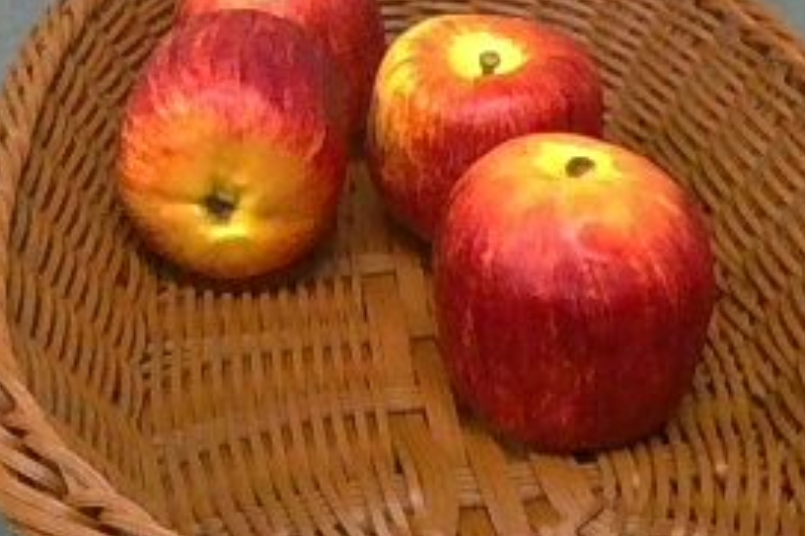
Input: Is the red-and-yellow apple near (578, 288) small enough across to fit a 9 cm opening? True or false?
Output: True
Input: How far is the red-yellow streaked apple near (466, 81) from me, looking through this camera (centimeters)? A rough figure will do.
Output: 33 cm
